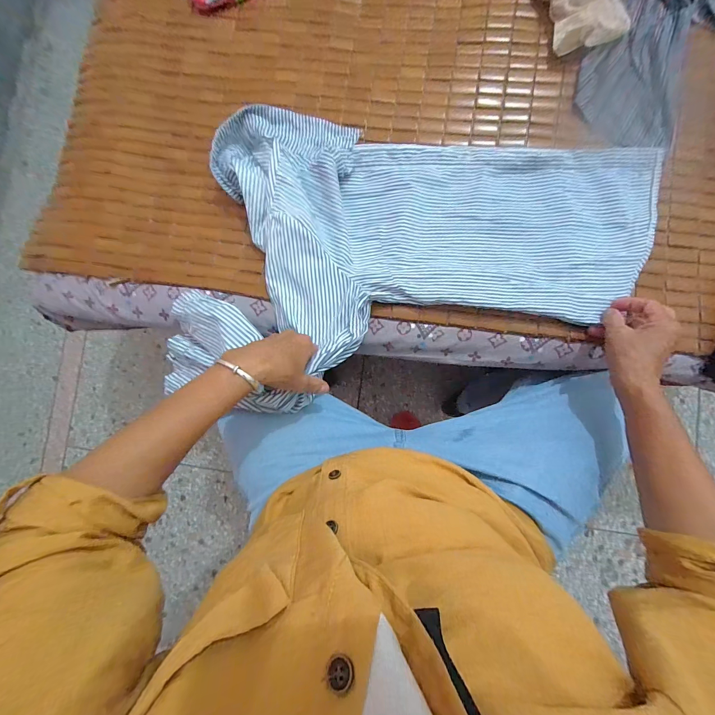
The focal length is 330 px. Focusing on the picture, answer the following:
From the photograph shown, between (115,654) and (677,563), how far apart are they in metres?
0.43

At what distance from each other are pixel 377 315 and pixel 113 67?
1.940 feet

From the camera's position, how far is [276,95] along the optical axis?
0.55 metres

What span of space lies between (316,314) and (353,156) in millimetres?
247

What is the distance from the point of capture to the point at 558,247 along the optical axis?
471 mm

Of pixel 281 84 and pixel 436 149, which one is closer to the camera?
pixel 436 149

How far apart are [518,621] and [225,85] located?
2.554ft

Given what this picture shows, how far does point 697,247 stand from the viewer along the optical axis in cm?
47.1

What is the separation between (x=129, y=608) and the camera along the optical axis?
0.21 m

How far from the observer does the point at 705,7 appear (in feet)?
1.56

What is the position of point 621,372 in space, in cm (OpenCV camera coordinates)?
(29.9, 1.7, 37.3)

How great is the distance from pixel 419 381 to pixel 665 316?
1.918ft

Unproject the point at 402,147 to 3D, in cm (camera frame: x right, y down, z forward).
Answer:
(6.7, -31.7, 49.7)

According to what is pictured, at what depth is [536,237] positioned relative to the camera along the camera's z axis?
0.47 metres

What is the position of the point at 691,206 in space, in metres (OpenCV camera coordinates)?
(0.476, -0.214, 0.469)

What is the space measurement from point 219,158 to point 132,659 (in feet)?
1.87

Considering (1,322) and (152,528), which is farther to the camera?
(1,322)

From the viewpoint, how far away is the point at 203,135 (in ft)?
1.83

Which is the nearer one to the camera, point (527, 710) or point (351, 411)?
point (527, 710)

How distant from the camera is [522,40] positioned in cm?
52.0

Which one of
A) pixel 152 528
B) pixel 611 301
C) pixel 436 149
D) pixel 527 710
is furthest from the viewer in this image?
pixel 152 528

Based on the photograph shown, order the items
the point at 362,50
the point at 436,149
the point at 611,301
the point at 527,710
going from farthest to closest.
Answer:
the point at 362,50
the point at 436,149
the point at 611,301
the point at 527,710

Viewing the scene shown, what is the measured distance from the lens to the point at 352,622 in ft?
0.52
